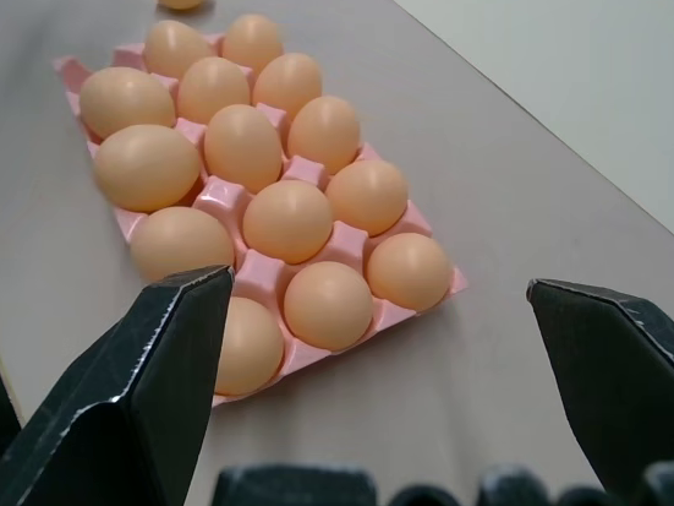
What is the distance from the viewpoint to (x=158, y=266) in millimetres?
202

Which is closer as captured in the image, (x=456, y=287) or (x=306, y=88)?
(x=456, y=287)

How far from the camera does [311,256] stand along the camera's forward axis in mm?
228

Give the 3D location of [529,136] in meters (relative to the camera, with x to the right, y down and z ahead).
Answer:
(0.146, -0.088, 0.363)

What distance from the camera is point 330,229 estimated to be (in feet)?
0.760

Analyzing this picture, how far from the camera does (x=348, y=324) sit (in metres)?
0.202

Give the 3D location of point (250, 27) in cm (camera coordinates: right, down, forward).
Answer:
(-5.6, -14.5, 31.1)

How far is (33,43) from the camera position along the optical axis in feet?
1.110

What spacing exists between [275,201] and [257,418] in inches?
3.81

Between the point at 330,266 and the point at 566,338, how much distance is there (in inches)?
5.32

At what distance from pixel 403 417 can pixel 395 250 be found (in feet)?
0.249

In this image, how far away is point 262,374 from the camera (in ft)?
0.617

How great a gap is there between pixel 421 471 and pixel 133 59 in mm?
277

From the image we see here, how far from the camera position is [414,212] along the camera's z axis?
0.251 m

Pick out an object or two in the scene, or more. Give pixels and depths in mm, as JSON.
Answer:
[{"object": "carton", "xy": [74, 67], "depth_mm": 280}]

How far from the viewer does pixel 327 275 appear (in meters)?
0.210

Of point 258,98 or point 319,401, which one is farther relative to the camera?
point 258,98

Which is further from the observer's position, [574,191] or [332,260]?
[574,191]
